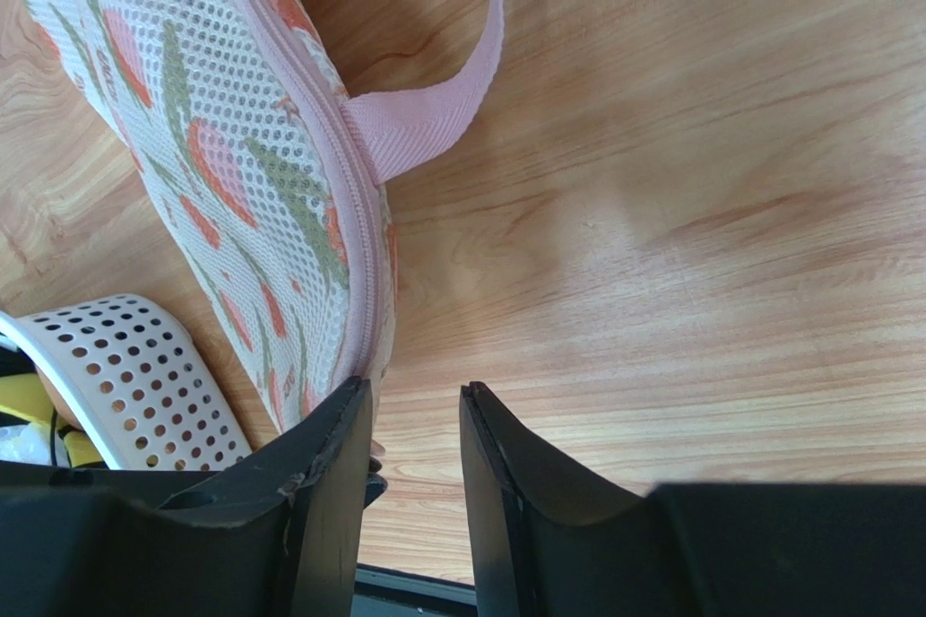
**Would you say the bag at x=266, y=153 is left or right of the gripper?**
left

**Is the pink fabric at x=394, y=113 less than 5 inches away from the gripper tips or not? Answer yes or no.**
Yes.

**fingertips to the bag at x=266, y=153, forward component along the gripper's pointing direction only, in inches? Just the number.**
2.3

